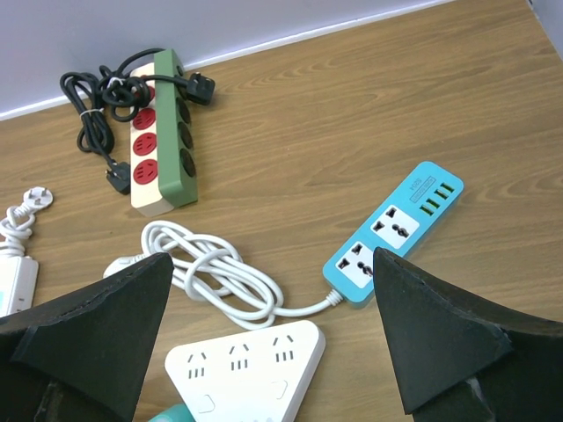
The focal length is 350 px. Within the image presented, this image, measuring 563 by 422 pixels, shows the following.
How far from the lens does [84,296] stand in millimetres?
95

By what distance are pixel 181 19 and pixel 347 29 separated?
9.36 inches

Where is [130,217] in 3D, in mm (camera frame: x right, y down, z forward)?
(-195, 5, 444)

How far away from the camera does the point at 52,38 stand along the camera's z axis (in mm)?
497

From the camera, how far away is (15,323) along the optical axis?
77 mm

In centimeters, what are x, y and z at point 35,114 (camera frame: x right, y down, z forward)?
(-42.2, -16.8, 58.5)

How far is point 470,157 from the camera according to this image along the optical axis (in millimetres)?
372

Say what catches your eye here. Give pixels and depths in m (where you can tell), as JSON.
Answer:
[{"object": "coiled white cable", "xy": [211, 272]}, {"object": "green-and-cream strip", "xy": [158, 132], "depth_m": 0.437}, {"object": "blue power strip", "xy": [396, 233], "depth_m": 0.324}]

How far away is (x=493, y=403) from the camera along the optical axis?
0.066m

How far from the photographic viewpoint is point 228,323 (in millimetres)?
357

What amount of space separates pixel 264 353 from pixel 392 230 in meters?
0.161

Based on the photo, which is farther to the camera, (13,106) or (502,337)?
(13,106)

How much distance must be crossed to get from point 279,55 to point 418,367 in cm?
49.4

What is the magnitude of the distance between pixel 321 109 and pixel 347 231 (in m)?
0.172

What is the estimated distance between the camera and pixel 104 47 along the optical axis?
51.6cm

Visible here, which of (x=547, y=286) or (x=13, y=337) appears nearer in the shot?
(x=13, y=337)

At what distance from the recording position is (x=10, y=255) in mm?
439

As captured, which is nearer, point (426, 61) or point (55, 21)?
point (426, 61)
